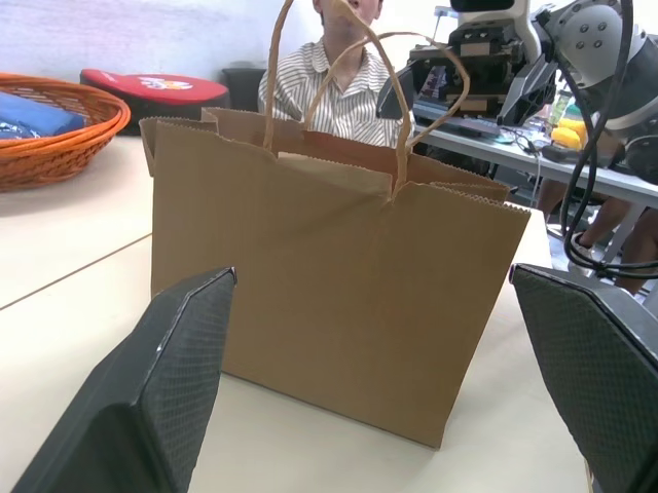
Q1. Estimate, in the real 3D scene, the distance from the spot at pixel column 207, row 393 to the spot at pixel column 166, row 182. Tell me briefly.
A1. About 19.7cm, straight-line.

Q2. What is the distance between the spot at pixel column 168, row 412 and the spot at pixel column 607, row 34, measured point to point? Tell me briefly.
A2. Roughly 37.3cm in a straight line.

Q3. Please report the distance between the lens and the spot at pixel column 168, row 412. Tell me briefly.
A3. Somewhere near 6.1cm.

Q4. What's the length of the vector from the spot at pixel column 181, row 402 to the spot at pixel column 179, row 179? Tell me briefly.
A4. About 19.9cm.

